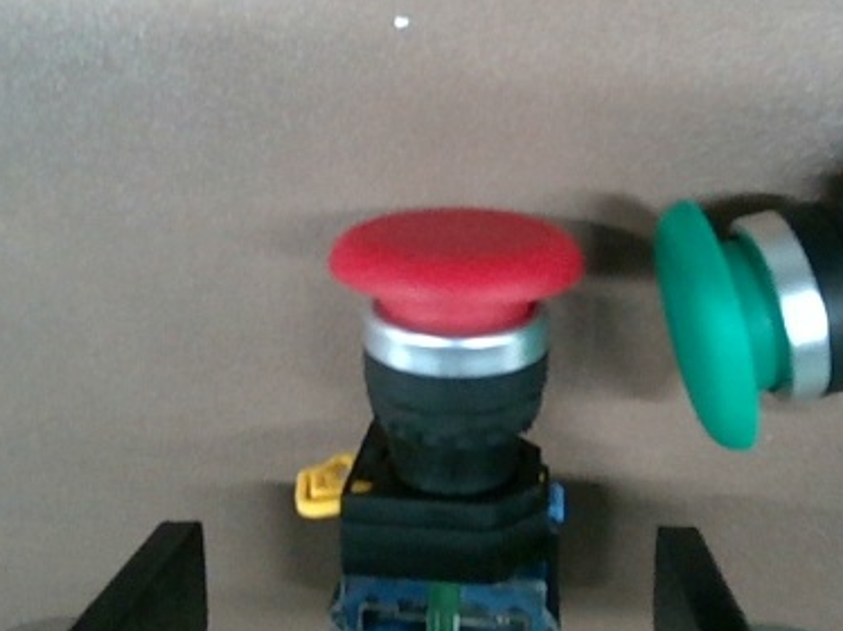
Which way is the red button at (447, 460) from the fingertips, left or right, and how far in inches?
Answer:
0.2in to the right
